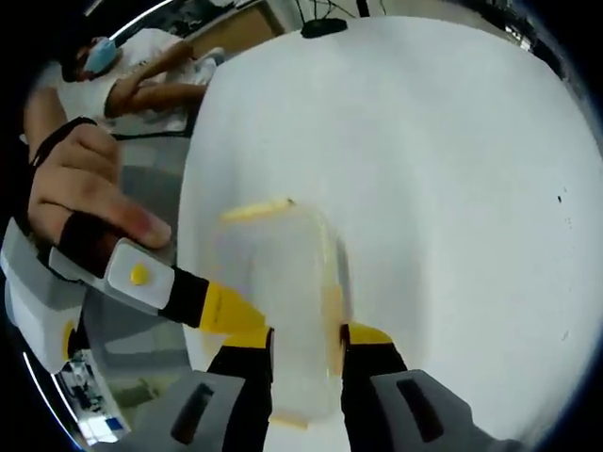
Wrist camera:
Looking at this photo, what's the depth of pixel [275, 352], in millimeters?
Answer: 191 mm
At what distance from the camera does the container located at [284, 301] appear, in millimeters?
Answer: 198 mm
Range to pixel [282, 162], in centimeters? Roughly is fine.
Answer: 22 cm
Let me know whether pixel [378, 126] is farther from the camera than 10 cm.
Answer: Yes
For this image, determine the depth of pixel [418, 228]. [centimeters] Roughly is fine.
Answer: 17 cm
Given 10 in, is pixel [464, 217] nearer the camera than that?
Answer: Yes
